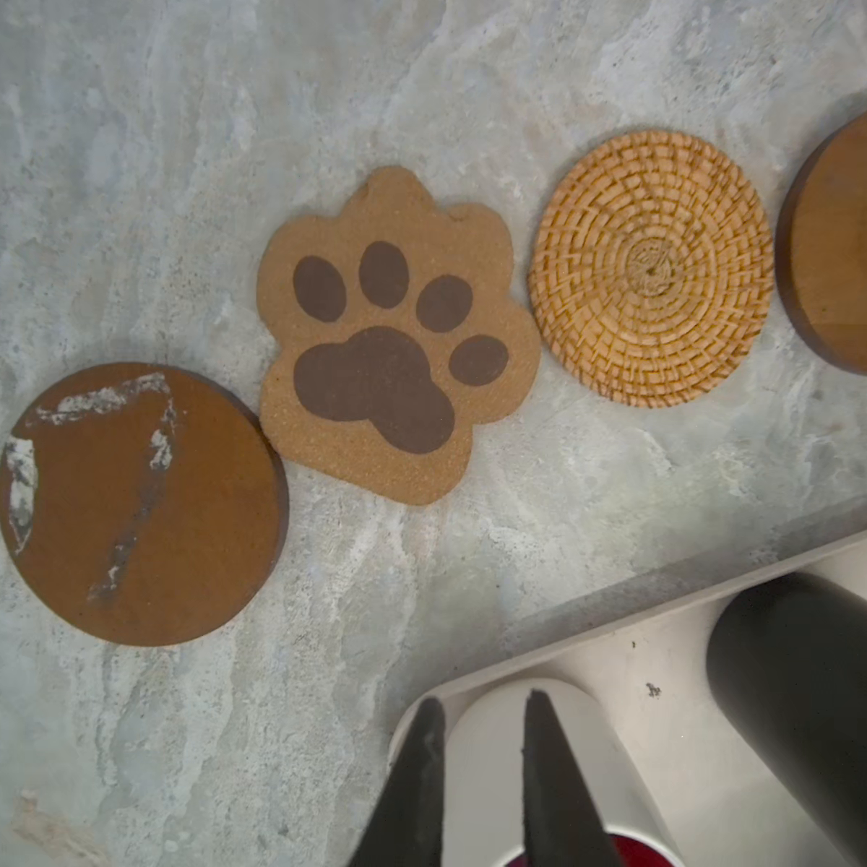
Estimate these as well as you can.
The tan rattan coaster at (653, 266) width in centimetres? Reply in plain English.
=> The tan rattan coaster at (653, 266) is roughly 10.4 centimetres across.
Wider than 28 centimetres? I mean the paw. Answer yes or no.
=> no
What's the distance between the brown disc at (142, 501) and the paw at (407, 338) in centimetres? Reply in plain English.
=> A straight line from the brown disc at (142, 501) to the paw at (407, 338) would be 12.2 centimetres long.
